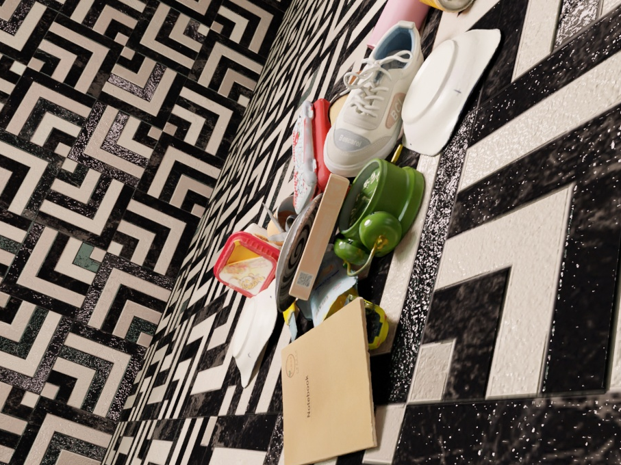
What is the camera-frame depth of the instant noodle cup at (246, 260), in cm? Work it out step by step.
Edges: (263, 237), (235, 290)
True size parallel to the image plane ≈ 11.6 cm
Apparent size = sqrt((263 - 235)^2 + (290 - 237)^2) = 60 px
Focal length ≈ 630 px
Depth = focal length * true size / apparent size = 630 * 11.6 / 60 = 121.8 cm
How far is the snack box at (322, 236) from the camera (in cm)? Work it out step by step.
Edges: (341, 176), (297, 299)
True size parallel to the image plane ≈ 16.6 cm
Apparent size = sqrt((341 - 297)^2 + (299 - 176)^2) = 131 px
Depth = focal length * true size / apparent size = 630 * 16.6 / 131 = 79.8 cm
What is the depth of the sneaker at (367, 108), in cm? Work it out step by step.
Edges: (398, 22), (350, 177)
True size parallel to the image plane ≈ 21.9 cm
Apparent size = sqrt((398 - 350)^2 + (177 - 22)^2) = 162 px
Depth = focal length * true size / apparent size = 630 * 21.9 / 162 = 85.2 cm
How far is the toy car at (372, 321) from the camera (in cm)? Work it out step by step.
Edges: (349, 294), (378, 347)
True size parallel to the image plane ≈ 6.6 cm
Apparent size = sqrt((378 - 349)^2 + (347 - 294)^2) = 60 px
Depth = focal length * true size / apparent size = 630 * 6.6 / 60 = 69.3 cm
